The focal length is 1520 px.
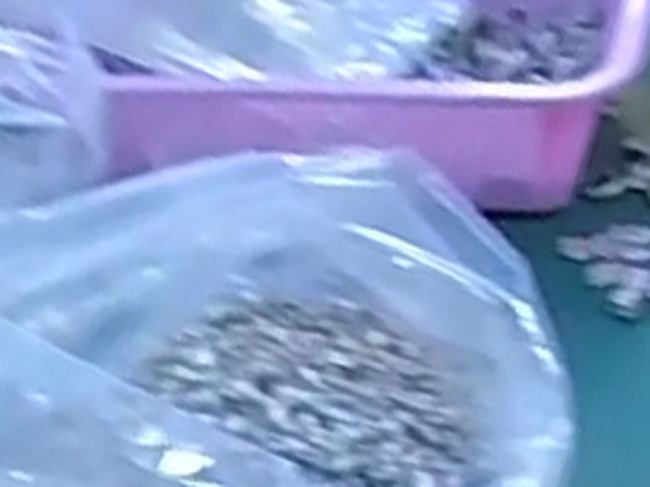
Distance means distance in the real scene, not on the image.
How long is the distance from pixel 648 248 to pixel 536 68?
13.8cm

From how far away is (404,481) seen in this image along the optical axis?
52.1 centimetres

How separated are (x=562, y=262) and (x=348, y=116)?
0.367 ft

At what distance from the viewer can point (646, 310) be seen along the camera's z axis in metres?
0.61

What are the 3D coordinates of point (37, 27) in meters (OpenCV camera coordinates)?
(-0.125, -0.094, 0.665)

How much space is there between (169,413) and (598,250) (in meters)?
0.22

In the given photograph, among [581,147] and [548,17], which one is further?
[548,17]

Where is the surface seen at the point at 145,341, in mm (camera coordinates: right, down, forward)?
(-68, 37, 575)

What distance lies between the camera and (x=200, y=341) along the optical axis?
1.881ft

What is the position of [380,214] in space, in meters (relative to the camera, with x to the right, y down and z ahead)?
(0.019, -0.010, 0.522)

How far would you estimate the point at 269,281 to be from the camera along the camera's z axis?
58.8cm

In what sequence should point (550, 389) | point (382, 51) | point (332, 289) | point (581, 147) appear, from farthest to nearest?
point (382, 51), point (581, 147), point (332, 289), point (550, 389)

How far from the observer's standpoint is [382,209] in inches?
20.57

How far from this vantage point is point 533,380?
0.53 metres

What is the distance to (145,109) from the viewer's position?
0.68 meters

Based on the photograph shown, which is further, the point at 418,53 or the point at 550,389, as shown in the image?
the point at 418,53

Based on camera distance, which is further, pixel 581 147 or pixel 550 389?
pixel 581 147

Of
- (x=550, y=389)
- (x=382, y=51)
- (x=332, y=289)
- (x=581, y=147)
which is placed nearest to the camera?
(x=550, y=389)

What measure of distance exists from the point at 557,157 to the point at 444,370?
0.445 feet

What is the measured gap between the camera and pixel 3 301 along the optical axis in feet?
1.75

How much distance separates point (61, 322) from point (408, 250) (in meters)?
0.12

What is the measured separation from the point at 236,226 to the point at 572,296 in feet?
0.56

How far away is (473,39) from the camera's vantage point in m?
0.78
